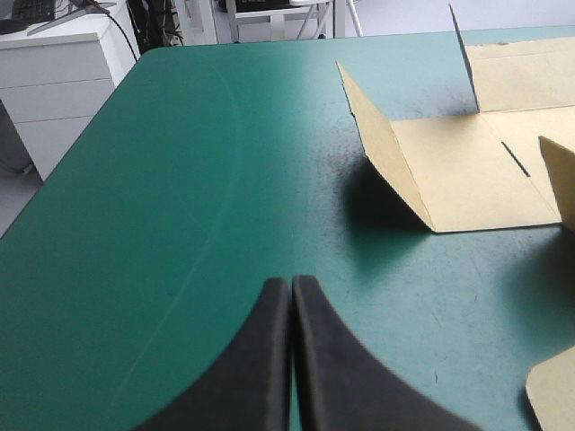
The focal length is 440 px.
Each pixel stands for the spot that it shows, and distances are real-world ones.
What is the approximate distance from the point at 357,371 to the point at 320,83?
55.5 centimetres

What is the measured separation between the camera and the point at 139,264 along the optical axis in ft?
1.206

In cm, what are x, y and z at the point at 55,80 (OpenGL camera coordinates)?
(-77.7, 38.6, -152.6)

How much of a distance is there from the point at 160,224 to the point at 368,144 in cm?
19.8

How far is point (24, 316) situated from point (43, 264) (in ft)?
0.171

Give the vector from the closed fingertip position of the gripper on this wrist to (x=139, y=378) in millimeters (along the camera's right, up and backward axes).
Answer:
(-95, -89, -171)

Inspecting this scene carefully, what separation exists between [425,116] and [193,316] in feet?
1.144

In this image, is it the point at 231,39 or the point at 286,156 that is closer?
the point at 286,156

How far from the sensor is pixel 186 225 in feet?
1.313

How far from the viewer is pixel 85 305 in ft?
1.115

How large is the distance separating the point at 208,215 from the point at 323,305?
32.0cm

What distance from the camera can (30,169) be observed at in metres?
1.978

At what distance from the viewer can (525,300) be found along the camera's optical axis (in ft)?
1.032

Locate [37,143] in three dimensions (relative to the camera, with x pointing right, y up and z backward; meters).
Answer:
(-0.926, 0.189, -1.687)

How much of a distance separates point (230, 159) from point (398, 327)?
9.98 inches

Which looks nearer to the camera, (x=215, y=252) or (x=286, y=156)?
(x=215, y=252)

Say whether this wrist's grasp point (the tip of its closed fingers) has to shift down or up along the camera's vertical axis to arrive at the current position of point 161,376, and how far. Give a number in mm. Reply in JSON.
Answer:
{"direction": "down", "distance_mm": 88}

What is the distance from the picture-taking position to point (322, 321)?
0.298 ft

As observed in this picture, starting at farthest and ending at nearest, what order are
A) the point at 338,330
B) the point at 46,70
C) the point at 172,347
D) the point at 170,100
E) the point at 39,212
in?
the point at 46,70 > the point at 170,100 > the point at 39,212 > the point at 172,347 > the point at 338,330

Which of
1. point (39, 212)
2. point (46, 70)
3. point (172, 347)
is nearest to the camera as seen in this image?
point (172, 347)

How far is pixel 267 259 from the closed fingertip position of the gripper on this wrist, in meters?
0.243

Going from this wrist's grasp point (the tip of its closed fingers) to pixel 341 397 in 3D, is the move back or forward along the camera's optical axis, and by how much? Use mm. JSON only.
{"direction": "back", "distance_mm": 54}

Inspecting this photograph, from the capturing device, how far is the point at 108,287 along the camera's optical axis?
35.1 centimetres

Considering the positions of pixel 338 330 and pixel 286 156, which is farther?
pixel 286 156

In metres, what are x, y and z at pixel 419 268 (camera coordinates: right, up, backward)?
(0.104, -0.058, -0.343)

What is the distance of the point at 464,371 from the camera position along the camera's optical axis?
10.98 inches

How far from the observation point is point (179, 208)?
42.0 centimetres
